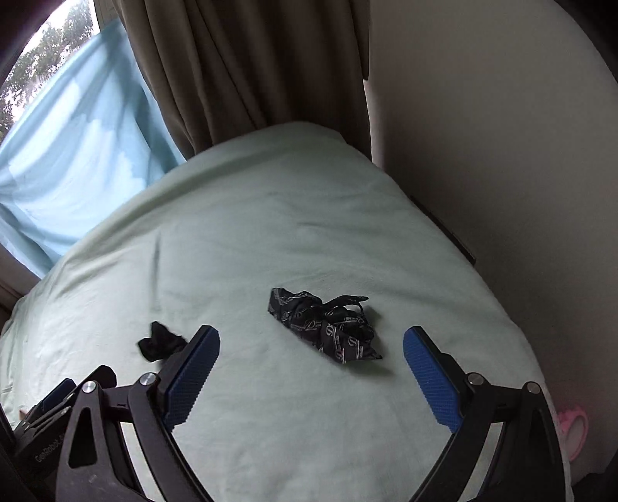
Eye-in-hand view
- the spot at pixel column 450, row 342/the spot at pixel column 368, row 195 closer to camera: the spot at pixel column 450, row 342
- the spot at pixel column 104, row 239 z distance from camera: 15.5 inches
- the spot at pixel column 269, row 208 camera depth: 13.4 inches
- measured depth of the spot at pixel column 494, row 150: 10.5 inches
